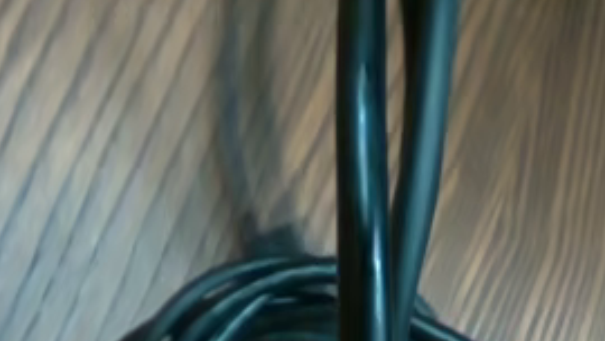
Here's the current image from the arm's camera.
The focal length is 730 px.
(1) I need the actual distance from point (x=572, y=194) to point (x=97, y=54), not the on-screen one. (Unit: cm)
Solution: 16.2
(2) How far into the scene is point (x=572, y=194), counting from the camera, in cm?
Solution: 24.6
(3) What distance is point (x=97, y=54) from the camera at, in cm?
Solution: 22.3
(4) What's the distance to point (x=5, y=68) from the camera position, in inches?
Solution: 8.5
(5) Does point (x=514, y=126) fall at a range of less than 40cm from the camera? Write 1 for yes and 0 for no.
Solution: 1
